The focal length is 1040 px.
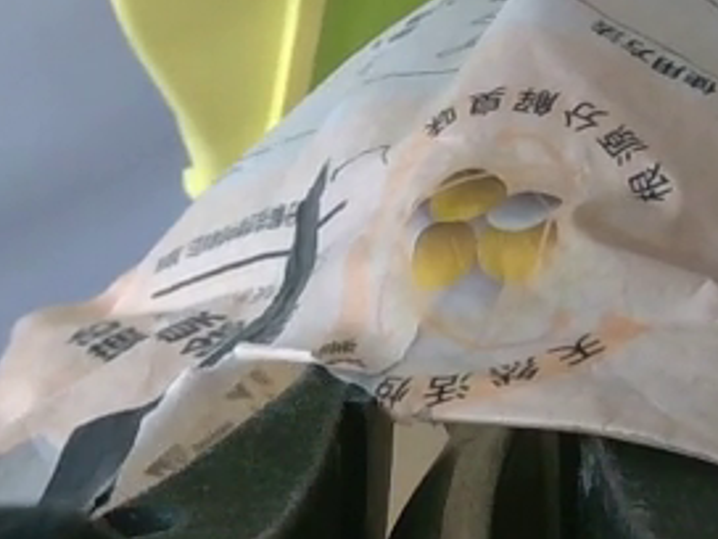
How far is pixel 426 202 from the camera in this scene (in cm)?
12.0

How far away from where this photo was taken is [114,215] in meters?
0.86

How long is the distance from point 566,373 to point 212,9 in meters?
0.32

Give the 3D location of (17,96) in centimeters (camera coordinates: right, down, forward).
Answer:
(-24.5, -12.6, 77.0)

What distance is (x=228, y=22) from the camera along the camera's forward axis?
15.55 inches

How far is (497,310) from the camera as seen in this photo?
110 millimetres

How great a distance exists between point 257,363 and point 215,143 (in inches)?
13.61

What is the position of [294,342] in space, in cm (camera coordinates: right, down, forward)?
(-0.7, 0.8, 12.4)

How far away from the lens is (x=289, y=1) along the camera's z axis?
38.7cm

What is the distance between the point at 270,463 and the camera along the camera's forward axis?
85 millimetres

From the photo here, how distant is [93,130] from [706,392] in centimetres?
76.2

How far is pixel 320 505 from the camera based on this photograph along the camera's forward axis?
0.08 metres

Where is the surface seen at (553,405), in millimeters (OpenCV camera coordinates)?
(18, 12, 94)

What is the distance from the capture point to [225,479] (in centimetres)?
8.1

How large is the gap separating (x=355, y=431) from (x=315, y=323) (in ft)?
0.10

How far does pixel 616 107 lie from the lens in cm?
12.4
